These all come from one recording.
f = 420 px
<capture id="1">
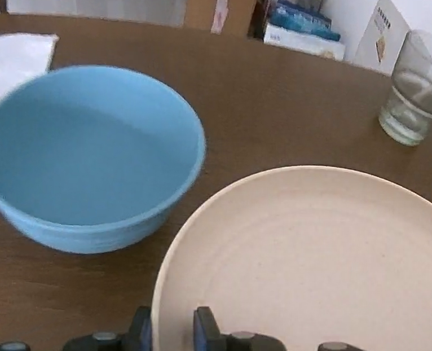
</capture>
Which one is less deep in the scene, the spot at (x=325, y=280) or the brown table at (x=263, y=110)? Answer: the spot at (x=325, y=280)
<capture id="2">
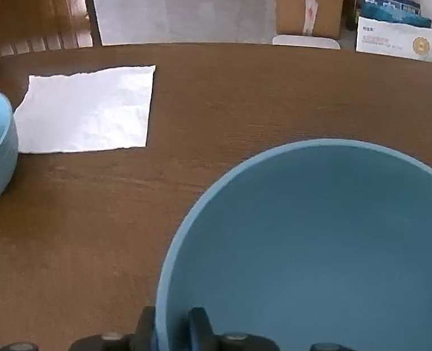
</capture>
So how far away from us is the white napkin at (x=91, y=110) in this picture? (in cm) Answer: approx. 46.1 centimetres
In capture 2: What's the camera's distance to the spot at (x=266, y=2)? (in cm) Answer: approx. 224.2 centimetres
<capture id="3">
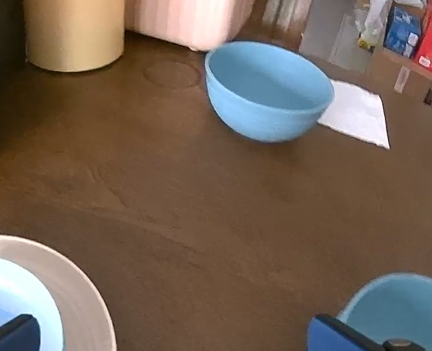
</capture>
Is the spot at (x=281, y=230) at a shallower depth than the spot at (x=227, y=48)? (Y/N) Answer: Y
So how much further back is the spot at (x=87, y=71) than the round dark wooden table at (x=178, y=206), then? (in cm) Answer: approx. 14.9 centimetres
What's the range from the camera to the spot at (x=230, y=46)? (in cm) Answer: approx. 51.7 centimetres
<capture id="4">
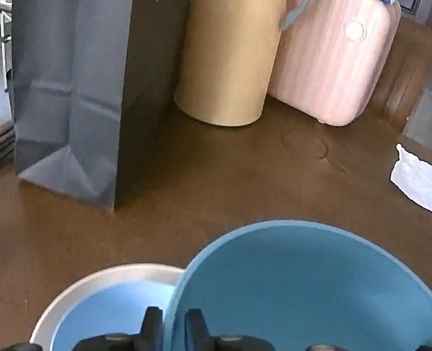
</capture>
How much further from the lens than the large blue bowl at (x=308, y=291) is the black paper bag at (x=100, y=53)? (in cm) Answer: approx. 14.4 centimetres
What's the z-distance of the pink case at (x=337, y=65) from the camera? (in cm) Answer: approx. 62.9 centimetres
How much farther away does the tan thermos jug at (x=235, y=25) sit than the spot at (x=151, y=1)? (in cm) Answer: approx. 18.3 centimetres
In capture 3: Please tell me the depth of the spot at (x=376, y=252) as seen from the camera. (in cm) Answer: approx. 41.0 centimetres
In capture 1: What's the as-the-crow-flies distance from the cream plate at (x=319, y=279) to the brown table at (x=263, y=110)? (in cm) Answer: approx. 25.5 centimetres
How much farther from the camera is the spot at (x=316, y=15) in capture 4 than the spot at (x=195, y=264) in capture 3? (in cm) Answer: 24.4 centimetres
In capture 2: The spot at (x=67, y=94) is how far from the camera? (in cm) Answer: approx. 48.5 centimetres
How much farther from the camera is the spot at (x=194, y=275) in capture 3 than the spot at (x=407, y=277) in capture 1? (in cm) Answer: 13.6 centimetres
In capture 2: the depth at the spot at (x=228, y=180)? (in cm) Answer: approx. 16.8 centimetres
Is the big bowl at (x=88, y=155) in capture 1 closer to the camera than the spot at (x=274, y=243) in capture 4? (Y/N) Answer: N
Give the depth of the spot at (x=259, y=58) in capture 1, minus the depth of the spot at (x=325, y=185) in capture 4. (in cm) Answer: -7.8 centimetres
